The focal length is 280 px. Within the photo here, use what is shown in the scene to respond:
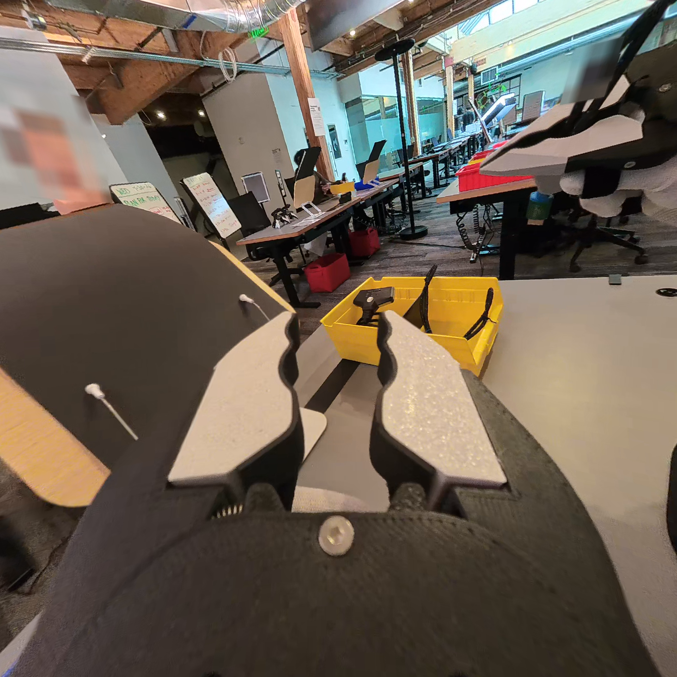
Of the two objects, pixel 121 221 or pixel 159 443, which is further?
pixel 121 221

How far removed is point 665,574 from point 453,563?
0.36 metres

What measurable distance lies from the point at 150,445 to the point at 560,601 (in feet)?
0.27

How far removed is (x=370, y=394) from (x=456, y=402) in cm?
43.9

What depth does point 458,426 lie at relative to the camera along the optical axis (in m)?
0.07

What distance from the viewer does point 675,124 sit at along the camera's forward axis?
0.19 m

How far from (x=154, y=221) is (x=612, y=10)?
7.54 meters

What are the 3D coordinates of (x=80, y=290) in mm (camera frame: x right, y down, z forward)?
(-320, -59, 353)

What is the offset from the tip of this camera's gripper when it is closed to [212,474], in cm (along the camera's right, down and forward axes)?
(-2.8, 4.0, -8.0)

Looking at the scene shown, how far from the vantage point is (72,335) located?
0.32 meters

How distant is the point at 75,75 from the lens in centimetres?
449.2

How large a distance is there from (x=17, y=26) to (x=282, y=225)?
3.36 m

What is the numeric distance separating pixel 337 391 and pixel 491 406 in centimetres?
47.3

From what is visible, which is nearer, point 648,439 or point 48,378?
point 48,378

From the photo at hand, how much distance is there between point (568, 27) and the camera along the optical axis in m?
4.63

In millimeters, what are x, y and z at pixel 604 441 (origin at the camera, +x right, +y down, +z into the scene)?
(320, 124, 343)

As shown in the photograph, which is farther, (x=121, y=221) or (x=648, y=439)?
(x=121, y=221)

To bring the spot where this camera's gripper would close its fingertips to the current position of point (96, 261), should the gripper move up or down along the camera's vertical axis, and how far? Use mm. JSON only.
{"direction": "up", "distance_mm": 95}

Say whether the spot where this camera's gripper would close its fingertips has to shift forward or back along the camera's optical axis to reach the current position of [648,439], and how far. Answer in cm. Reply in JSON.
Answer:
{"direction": "forward", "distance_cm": 18.9}

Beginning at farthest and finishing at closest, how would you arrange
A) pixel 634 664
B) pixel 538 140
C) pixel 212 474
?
pixel 538 140 > pixel 212 474 > pixel 634 664

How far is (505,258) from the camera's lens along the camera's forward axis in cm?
171.6

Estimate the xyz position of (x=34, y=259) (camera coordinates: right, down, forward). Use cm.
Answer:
(-39.6, -10.3, 37.0)

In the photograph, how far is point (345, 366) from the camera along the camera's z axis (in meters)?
0.60

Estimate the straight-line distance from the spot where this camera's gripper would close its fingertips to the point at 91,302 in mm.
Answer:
368

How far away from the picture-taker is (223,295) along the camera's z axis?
421 mm

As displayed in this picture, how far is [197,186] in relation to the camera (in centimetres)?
146.9

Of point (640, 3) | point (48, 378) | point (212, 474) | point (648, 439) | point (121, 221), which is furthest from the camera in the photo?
point (640, 3)
